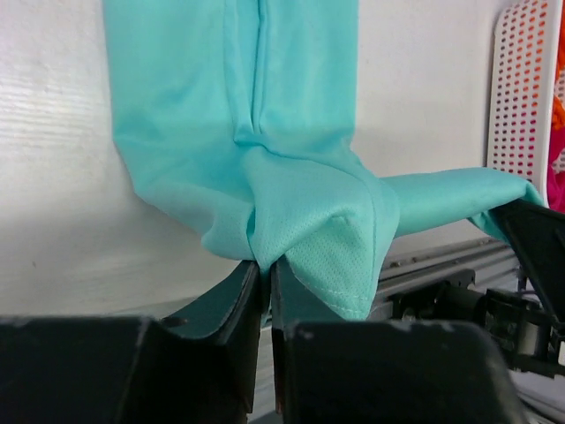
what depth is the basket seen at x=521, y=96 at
48.1 centimeters
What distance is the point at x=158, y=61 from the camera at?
24.5 centimeters
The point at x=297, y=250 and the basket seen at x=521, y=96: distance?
50.8 centimeters
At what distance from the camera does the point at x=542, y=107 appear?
45.7 centimeters
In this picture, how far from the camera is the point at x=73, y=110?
21.8 centimeters
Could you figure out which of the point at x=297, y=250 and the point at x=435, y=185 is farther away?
The point at x=435, y=185
